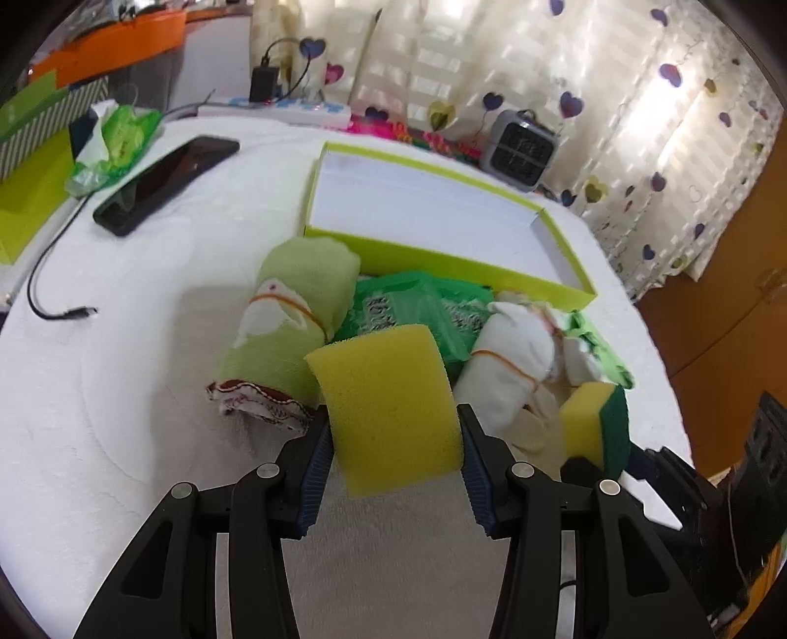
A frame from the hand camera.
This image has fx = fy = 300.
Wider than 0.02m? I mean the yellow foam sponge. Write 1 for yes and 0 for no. 1
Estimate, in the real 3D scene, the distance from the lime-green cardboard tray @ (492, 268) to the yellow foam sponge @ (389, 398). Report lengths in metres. 0.148
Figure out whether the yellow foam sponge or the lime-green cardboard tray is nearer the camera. yellow foam sponge
